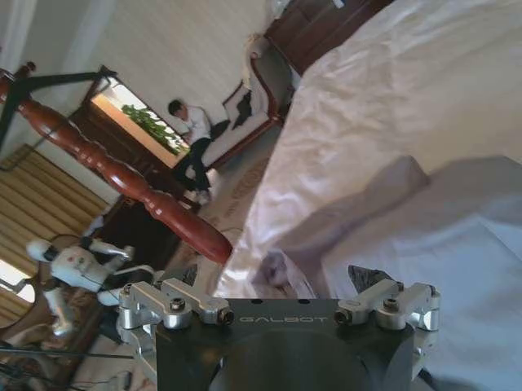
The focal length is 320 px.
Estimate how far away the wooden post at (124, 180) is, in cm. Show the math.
True size ≈ 7.9 cm
Edges: (117, 190), (133, 169)
Apparent size = √((133 - 117)² + (190 - 169)²) = 26 px
Distance = focal length · true size / apparent size = 320 · 7.9 / 26 = 97.2 cm
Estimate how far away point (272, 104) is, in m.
3.224
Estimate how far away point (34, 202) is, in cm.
469.7
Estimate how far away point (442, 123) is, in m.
0.602
